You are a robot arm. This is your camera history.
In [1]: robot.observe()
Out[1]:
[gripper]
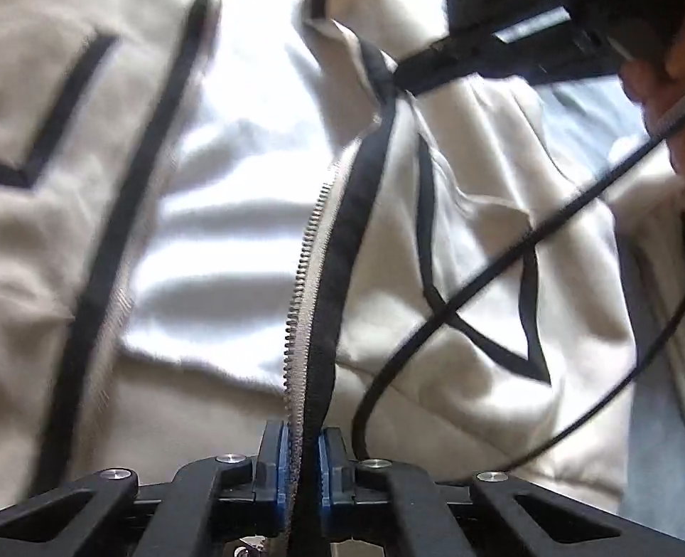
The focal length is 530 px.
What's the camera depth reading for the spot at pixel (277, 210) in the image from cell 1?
Maybe 25.0 cm.

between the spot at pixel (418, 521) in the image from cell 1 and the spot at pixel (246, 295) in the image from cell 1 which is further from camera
the spot at pixel (246, 295) in the image from cell 1

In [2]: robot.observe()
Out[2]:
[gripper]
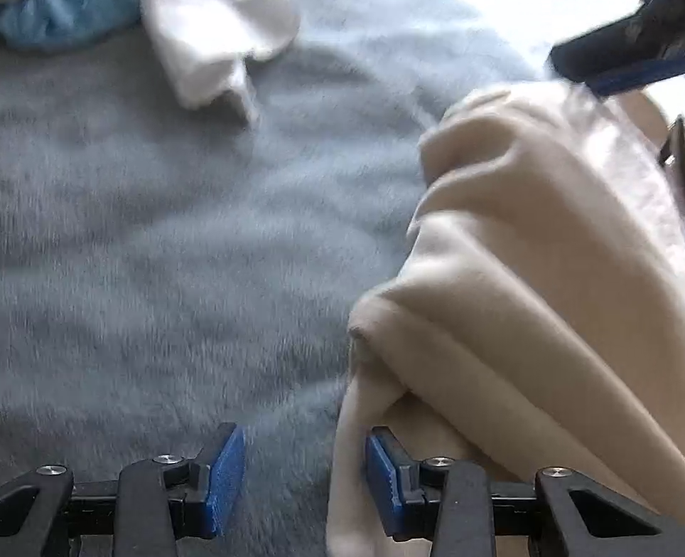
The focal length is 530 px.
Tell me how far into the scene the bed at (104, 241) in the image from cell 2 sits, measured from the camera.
20.5 cm or so.

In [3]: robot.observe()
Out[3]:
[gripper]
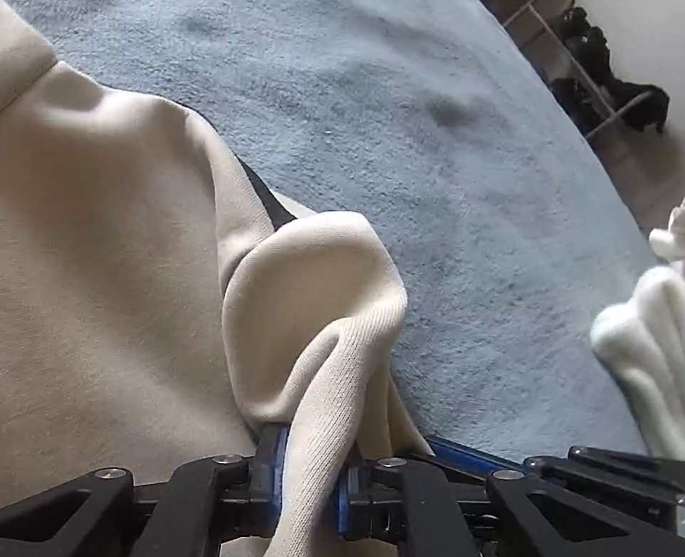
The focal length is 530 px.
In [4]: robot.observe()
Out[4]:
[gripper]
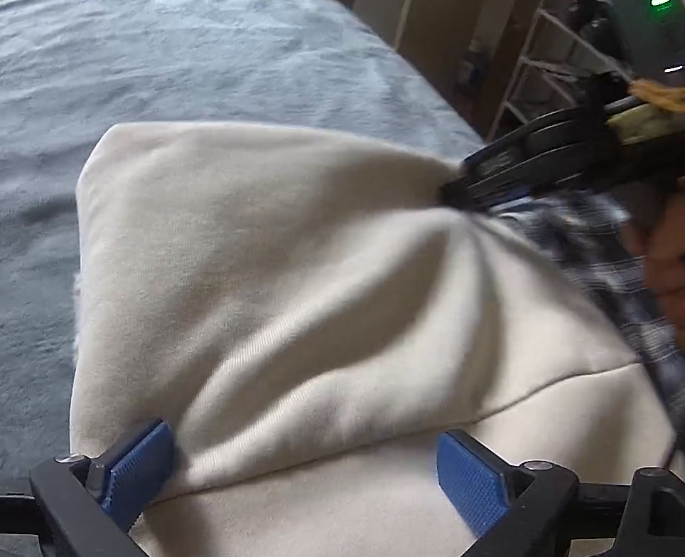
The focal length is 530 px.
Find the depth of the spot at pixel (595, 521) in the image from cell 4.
Around 8.9 cm.

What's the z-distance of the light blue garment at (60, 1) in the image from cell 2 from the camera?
The light blue garment at (60, 1) in the image from cell 2 sits about 27.1 cm away.

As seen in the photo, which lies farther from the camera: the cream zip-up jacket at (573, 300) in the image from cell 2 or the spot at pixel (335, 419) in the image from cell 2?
The spot at pixel (335, 419) in the image from cell 2 is the farther one.

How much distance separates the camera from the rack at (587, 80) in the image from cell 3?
About 134.4 cm.

